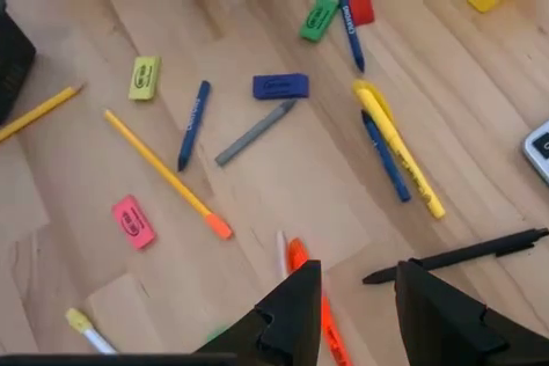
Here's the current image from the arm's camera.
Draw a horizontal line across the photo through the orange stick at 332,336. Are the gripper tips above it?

Yes.

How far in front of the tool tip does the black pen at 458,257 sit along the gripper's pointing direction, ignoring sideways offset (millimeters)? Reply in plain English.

The approach-axis offset between the TCP and the black pen at 458,257 is 160 millimeters.

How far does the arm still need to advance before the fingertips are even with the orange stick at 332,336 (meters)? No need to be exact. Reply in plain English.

Along the tool axis, the orange stick at 332,336 sits beyond the tool tip by 0.13 meters.

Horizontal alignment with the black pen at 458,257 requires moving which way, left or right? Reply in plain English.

For alignment with the black pen at 458,257, the direction of travel is right.

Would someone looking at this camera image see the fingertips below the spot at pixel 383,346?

No.

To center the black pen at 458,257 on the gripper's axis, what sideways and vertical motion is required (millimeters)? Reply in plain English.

The in-plane displacement from the gripper axis to the black pen at 458,257 amounts to 89 millimeters right and 77 millimeters down.

